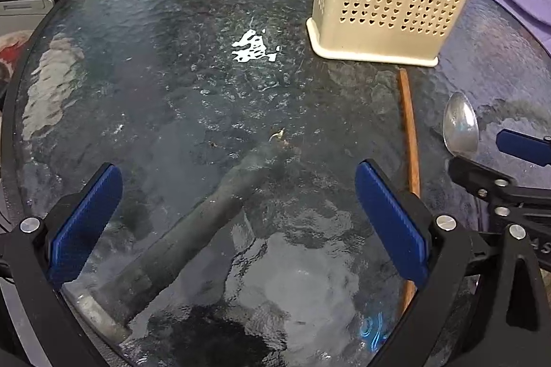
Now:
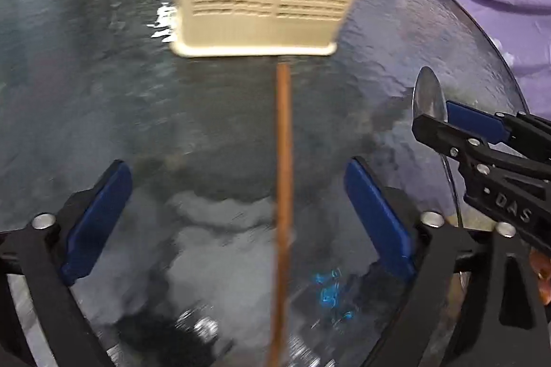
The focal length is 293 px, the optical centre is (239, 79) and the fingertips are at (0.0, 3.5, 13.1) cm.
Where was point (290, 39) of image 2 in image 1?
[405, 49]
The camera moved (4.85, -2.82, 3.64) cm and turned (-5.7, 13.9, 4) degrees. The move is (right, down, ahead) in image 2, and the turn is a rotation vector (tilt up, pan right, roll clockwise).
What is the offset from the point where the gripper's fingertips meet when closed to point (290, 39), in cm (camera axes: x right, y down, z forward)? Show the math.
Same point in image 1: (405, 49)
Lens distortion: too large to triangulate
Estimated depth ≈ 22.3 cm
Right of the camera = (x - centre x) × depth / focal length = (290 - 239) × 22.3 / 293 = 3.9 cm
Down from the camera = (y - centre y) × depth / focal length = (39 - 79) × 22.3 / 293 = -3.0 cm
From the fingertips = (right, down, depth) - fingertips = (3.9, -3.0, 22.3) - (0.0, 3.5, 13.1) = (3.9, -6.5, 9.2) cm
Between the fingers? no
